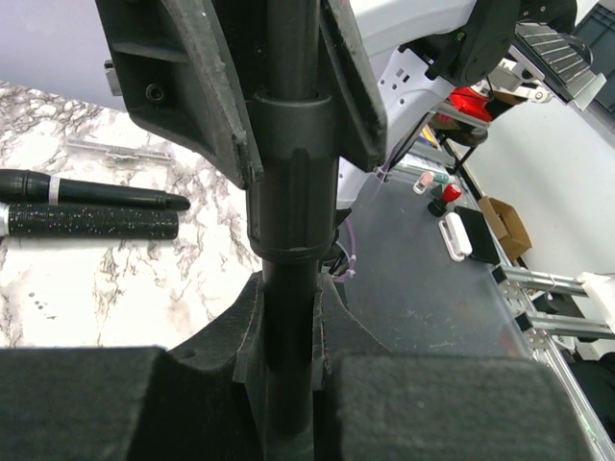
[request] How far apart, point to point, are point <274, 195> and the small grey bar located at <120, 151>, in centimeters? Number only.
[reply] 58
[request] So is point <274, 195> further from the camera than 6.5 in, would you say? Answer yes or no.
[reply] no
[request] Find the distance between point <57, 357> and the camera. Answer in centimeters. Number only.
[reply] 3
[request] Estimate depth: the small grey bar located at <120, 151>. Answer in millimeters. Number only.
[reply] 584
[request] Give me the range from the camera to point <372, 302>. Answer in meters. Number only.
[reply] 0.61
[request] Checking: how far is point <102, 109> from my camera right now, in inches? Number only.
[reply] 25
